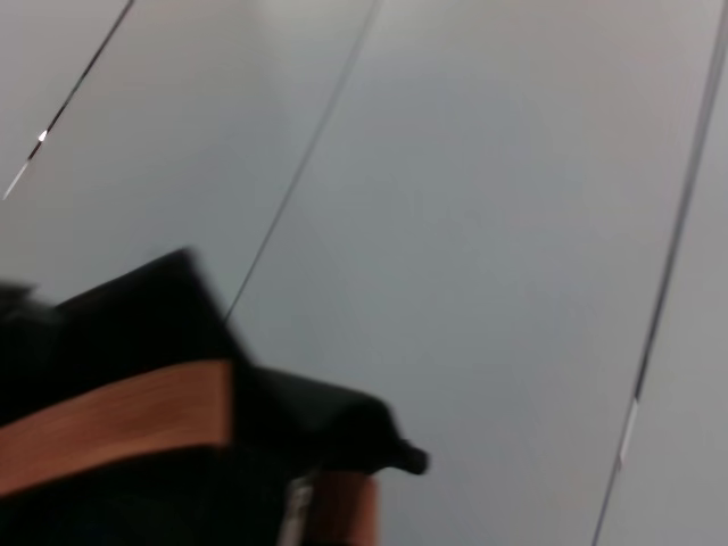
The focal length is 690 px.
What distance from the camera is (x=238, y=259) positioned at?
2.322 ft

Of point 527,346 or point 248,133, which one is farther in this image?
point 248,133

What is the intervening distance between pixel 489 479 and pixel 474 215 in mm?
245

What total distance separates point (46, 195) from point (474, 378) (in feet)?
1.75

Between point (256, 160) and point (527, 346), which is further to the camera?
point (256, 160)

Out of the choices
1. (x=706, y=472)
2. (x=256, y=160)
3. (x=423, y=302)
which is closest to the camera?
(x=706, y=472)

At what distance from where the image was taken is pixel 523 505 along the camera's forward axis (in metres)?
0.52

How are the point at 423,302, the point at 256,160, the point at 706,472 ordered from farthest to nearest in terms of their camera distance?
the point at 256,160 → the point at 423,302 → the point at 706,472

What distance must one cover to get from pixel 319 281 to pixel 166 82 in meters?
0.35

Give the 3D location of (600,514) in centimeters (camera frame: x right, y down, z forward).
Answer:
(16.7, 17.6, 51.0)

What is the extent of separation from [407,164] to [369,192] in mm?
50

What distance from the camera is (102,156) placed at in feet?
2.63

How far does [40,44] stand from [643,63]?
0.67 m

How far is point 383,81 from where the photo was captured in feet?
2.53

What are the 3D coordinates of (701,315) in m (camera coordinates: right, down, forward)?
(0.260, 0.033, 0.550)

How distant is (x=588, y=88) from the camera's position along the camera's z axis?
0.68 m

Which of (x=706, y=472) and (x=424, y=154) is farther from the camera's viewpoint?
(x=424, y=154)

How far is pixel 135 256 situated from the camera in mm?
735

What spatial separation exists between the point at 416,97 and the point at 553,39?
15.1cm

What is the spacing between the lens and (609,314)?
57.3cm

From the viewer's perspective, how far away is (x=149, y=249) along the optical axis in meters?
0.73

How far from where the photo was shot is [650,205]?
608mm

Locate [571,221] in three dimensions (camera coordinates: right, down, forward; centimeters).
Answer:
(18.0, -4.8, 62.2)
